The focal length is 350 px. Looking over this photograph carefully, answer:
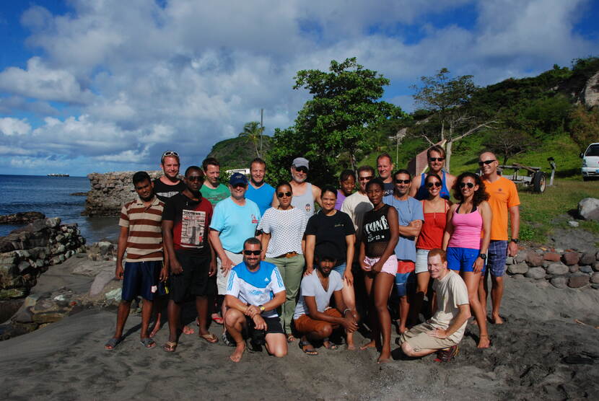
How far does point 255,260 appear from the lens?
13.8 feet

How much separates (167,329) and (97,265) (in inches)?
244

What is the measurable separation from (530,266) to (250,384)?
251 inches

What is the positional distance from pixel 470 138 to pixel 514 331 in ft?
122

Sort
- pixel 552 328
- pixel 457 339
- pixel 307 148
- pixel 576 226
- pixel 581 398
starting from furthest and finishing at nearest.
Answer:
pixel 307 148 → pixel 576 226 → pixel 552 328 → pixel 457 339 → pixel 581 398

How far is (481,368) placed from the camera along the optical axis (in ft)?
13.0

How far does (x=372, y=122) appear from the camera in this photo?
18719 mm

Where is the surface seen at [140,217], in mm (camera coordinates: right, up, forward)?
(-1967, -210, 4273)

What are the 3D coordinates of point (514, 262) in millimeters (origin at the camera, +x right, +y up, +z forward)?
(4479, -1302, 7211)

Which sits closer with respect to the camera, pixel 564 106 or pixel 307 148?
pixel 307 148

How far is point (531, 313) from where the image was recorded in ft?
19.7

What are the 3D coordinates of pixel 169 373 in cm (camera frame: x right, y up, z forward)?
(-145, -193, 385)

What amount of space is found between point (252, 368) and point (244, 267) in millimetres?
1168

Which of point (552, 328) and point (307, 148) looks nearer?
point (552, 328)

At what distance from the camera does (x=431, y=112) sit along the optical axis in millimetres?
31719

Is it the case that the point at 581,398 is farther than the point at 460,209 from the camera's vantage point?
No

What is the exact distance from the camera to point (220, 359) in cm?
429

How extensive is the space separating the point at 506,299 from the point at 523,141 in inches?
1061

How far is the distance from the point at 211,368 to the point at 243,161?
72.8 metres

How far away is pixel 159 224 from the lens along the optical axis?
14.3 ft

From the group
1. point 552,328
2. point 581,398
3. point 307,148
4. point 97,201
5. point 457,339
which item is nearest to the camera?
point 581,398

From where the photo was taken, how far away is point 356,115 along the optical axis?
18469 mm

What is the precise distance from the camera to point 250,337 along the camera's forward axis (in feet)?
15.7
